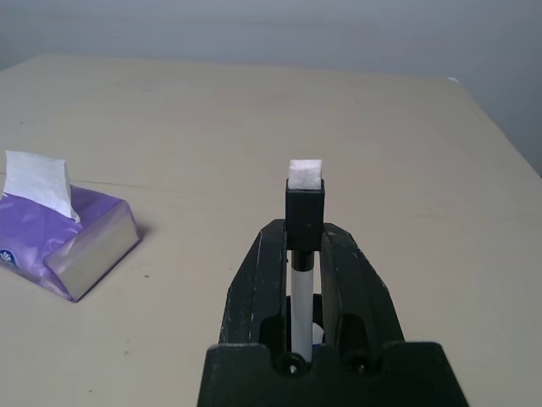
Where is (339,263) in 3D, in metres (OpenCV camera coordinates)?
(0.021, 0.018, 0.098)

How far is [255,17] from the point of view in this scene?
1.169m

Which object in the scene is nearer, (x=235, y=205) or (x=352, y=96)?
(x=235, y=205)

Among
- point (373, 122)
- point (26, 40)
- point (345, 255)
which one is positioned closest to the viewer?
point (345, 255)

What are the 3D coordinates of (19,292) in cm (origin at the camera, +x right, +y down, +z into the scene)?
(-24.5, 9.0, 33.0)

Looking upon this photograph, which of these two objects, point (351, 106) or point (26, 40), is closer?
point (351, 106)

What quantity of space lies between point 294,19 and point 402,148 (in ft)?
2.674

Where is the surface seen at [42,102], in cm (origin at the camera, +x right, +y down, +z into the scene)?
(-48.6, -21.9, 72.2)

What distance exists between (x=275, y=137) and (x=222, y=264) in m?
0.302

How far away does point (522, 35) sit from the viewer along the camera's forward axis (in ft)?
3.613

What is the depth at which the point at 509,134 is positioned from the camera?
131.5 cm

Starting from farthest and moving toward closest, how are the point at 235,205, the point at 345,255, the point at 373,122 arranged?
the point at 373,122
the point at 235,205
the point at 345,255

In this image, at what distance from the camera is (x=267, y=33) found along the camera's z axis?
3.931 ft

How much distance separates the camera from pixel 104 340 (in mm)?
293

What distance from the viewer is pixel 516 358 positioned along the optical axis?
28.1 centimetres

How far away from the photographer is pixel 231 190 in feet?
1.538

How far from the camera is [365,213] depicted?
1.413ft

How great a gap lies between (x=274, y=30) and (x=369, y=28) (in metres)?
0.329

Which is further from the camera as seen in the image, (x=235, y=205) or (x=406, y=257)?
(x=235, y=205)

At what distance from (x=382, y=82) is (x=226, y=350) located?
888 mm

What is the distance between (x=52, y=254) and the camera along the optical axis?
294mm

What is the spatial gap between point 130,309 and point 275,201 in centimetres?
22.0

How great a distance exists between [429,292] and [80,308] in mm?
343
